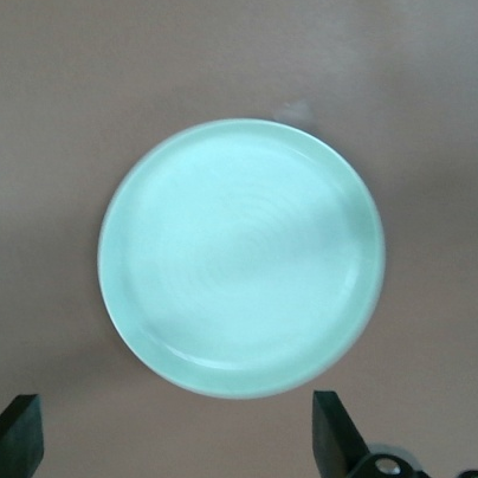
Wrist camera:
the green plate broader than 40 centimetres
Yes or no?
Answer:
no
